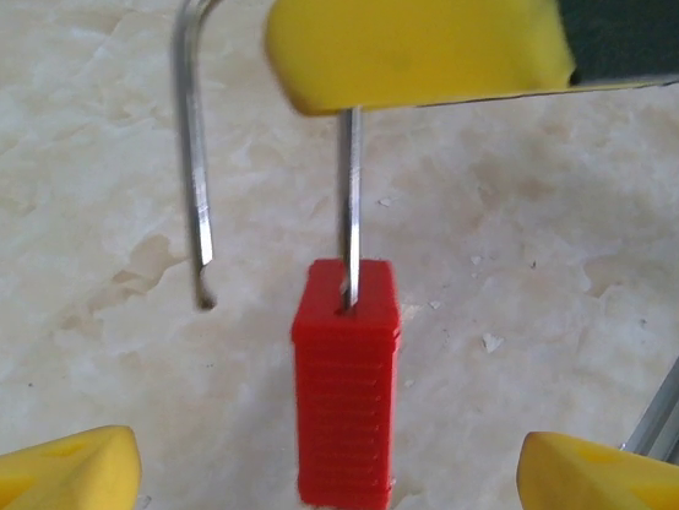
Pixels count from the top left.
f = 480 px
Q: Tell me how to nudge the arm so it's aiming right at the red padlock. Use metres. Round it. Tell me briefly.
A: Roughly 0.00 meters right and 0.01 meters up.
